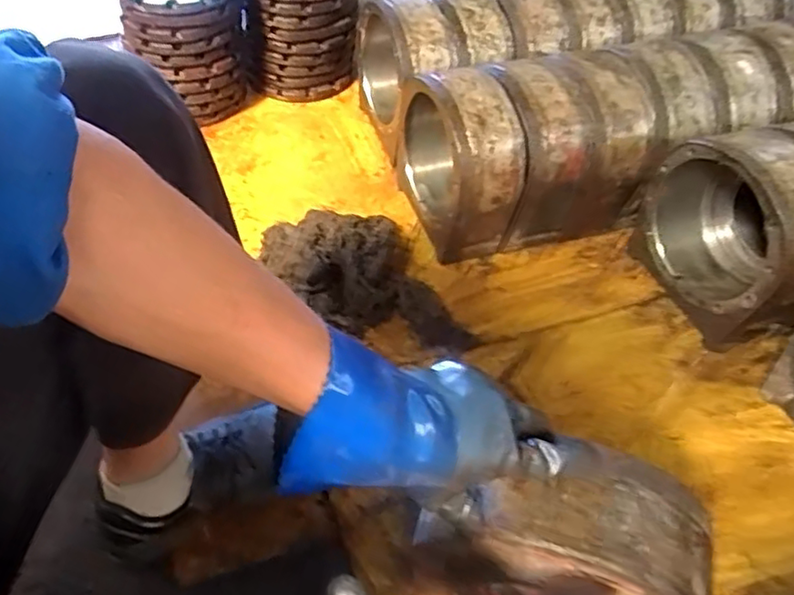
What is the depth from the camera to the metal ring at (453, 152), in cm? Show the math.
Edges: (458, 69), (458, 261)
Physical size across the view: about 28.4 cm
Size in the image = 261 - 69 = 192 px
Focal length: about 640 px
Depth = focal length * physical size / size in the image = 640 * 28.4 / 192 = 94.7 cm
